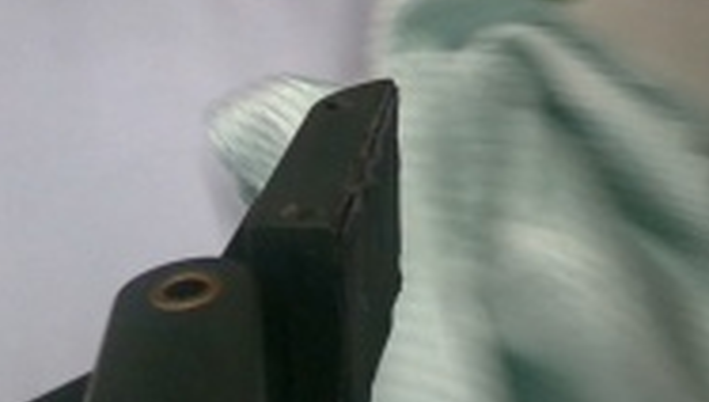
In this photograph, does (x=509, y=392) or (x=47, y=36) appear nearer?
(x=509, y=392)

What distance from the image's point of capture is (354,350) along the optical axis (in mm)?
77

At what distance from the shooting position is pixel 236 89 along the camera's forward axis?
0.20m

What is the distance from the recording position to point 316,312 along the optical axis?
0.244 feet

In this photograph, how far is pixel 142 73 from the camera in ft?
0.68

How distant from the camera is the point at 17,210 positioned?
0.663 ft

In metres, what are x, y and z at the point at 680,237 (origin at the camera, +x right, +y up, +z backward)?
(0.058, -0.007, -0.141)

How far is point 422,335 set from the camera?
0.14 meters

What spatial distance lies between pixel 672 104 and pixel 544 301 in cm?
4.2

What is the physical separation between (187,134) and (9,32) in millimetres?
60

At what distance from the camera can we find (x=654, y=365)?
0.448 ft

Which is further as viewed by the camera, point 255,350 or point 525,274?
point 525,274

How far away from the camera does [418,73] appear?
15.8cm

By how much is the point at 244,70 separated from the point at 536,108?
0.08m

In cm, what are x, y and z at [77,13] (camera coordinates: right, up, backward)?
(-7.0, 4.8, -22.0)

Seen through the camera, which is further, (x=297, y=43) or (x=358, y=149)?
(x=297, y=43)

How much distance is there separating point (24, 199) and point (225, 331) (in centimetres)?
15.1

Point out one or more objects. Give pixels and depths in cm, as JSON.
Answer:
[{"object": "crumpled pale green cloth", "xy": [547, 271], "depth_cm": 14.6}]
